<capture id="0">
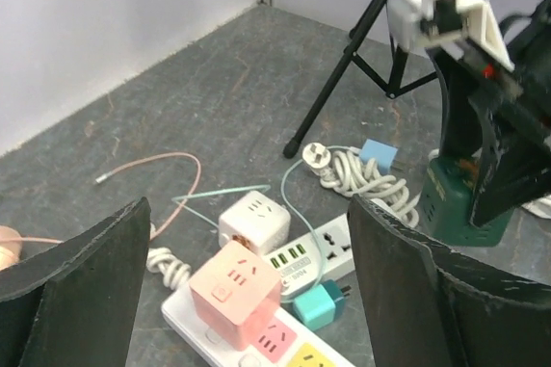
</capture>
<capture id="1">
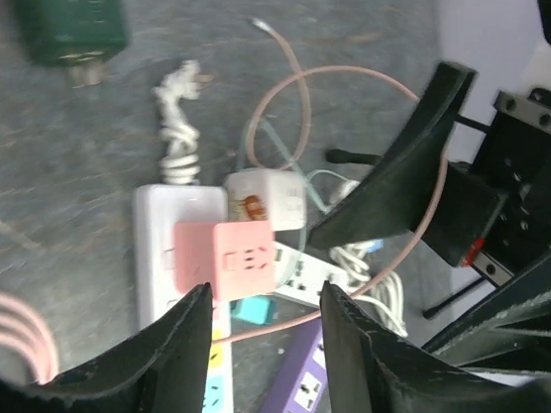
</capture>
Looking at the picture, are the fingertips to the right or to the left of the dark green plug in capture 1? Right
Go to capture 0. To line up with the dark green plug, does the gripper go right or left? Right
